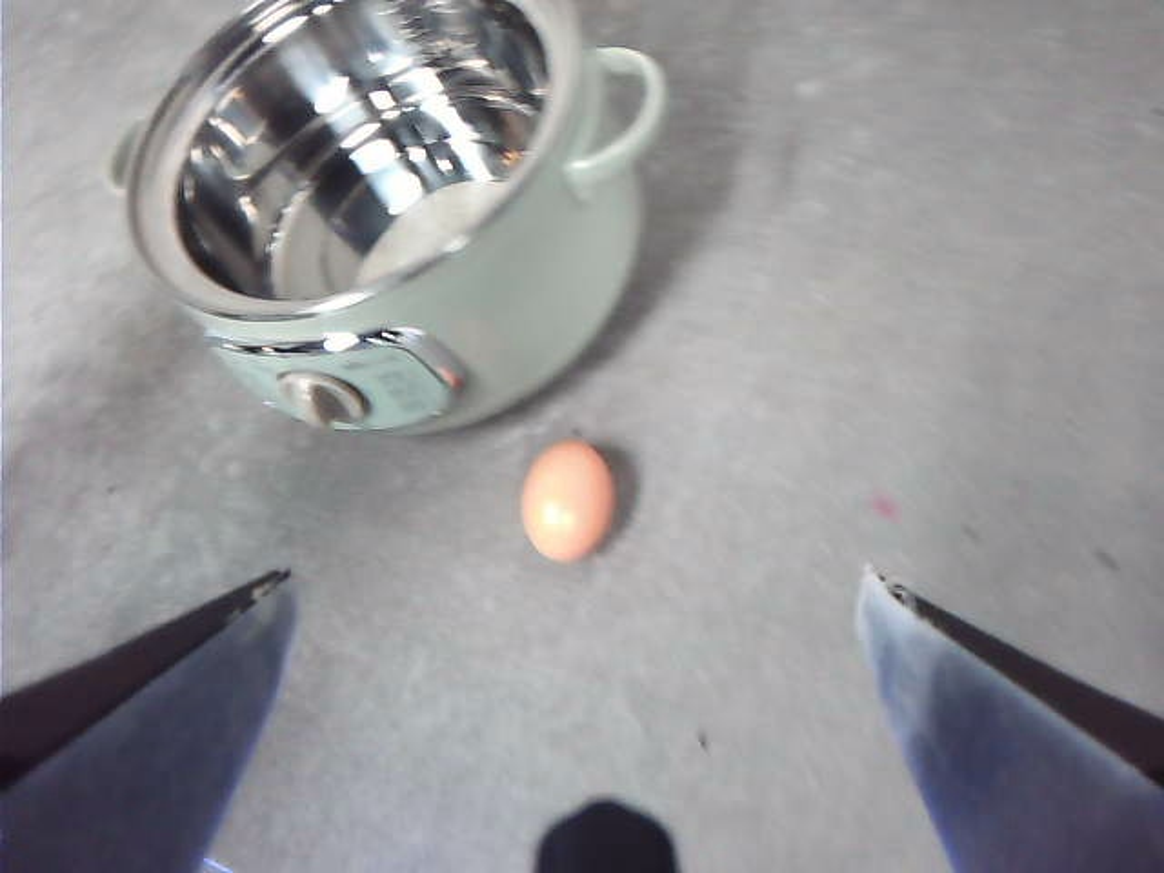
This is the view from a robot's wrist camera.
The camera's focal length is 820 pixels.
- grip width for the egg: 4.6 cm
